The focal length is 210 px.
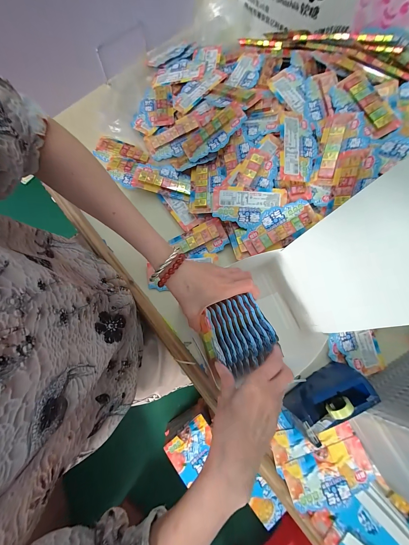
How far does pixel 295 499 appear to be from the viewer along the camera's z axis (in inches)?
13.50

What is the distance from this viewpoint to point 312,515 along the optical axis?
0.338 m

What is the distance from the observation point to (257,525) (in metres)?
0.804

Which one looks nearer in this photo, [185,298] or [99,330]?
[185,298]

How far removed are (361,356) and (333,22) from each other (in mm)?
762

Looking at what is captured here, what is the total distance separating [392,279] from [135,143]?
0.575 meters

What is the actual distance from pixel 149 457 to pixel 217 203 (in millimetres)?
904

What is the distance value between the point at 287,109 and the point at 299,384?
21.53 inches

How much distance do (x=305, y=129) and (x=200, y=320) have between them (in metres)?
0.429

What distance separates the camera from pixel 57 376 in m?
0.222

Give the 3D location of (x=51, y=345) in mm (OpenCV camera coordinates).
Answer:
(-157, 74, 220)

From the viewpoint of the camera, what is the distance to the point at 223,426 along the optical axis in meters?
0.235

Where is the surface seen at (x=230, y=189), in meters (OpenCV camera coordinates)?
(0.053, -0.167, 0.430)

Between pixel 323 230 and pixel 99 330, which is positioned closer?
pixel 323 230

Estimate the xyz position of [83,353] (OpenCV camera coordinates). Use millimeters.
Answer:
(-156, 105, 278)

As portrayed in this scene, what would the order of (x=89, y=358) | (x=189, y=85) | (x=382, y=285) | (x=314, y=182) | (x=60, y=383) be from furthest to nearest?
(x=189, y=85) → (x=314, y=182) → (x=89, y=358) → (x=382, y=285) → (x=60, y=383)

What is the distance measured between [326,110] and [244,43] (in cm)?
36.5

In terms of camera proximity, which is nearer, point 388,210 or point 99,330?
point 388,210

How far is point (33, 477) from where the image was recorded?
8.61 inches

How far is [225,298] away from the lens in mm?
304

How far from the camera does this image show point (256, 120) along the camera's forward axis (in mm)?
463

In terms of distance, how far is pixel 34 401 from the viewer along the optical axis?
0.627ft

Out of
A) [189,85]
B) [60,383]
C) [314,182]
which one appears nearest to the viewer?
[60,383]
